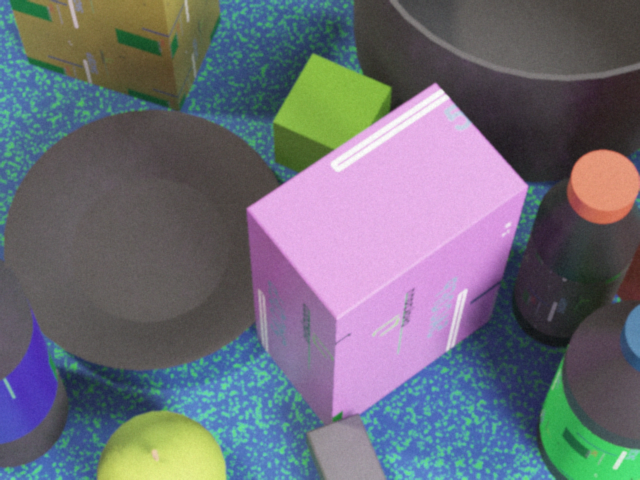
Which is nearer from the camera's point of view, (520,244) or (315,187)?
(315,187)

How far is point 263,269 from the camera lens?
72.3cm

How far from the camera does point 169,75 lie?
84.8 cm

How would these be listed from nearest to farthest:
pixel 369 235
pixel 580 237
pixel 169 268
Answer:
1. pixel 369 235
2. pixel 580 237
3. pixel 169 268

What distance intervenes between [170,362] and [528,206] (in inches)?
8.39

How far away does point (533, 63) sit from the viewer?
89.2cm

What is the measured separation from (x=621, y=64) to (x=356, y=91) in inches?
6.37

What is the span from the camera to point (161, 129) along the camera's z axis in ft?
2.816

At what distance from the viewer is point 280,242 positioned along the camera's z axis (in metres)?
0.676

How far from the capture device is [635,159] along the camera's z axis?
0.872 metres

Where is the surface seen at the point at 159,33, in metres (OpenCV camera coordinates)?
(-0.082, -0.105, 0.810)

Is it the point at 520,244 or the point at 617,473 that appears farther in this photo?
the point at 520,244

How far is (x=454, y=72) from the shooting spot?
781 mm

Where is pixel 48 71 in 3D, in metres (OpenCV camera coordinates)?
(-0.152, -0.095, 0.893)

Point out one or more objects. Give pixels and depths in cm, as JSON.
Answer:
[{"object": "plate", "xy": [139, 238], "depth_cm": 84.6}, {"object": "bottle", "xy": [578, 248], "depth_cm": 72.7}]

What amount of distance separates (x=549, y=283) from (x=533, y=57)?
0.592 ft

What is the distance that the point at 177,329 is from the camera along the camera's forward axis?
2.690 ft

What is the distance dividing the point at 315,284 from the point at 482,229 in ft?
0.267
